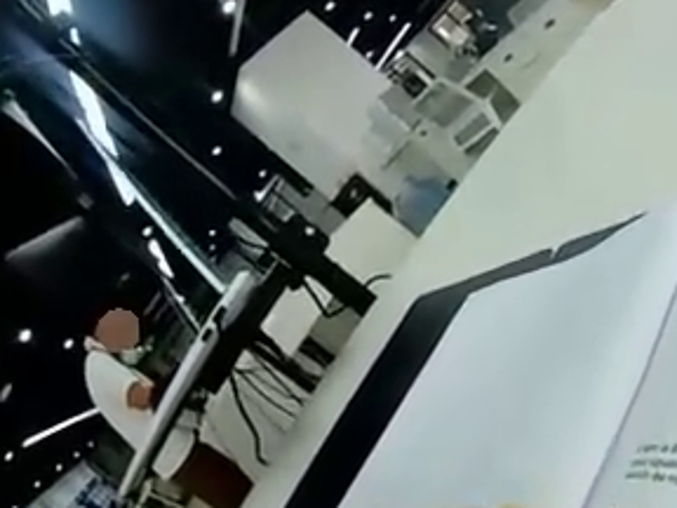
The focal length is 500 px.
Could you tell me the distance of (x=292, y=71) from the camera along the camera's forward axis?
4538 millimetres

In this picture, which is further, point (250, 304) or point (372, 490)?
point (250, 304)

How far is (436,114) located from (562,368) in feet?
10.987

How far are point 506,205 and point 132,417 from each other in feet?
6.600

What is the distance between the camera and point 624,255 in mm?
176

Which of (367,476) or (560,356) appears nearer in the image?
(560,356)

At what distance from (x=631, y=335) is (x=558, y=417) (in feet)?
0.121

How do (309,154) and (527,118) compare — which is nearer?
(527,118)

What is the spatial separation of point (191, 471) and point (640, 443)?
2.119 meters

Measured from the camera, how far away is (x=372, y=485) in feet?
0.785

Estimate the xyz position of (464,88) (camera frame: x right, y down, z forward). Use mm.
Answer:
(752, -1070, 2983)

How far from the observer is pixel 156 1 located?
3.261 meters

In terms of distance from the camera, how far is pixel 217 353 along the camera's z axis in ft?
1.611

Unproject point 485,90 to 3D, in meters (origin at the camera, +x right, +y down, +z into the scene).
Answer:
(0.885, -1.060, 2.957)

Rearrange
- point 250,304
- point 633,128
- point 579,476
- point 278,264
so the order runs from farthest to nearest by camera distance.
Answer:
point 278,264 → point 250,304 → point 633,128 → point 579,476

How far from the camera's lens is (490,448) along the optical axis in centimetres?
17.1

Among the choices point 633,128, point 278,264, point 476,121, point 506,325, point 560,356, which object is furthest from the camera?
point 476,121

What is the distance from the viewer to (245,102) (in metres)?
4.686

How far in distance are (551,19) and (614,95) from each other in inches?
89.68

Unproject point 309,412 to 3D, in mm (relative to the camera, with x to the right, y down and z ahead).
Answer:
(-35, 160, 493)

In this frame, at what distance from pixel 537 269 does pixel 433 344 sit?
90 mm

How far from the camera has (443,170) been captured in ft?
12.573

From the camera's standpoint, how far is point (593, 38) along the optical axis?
631 millimetres
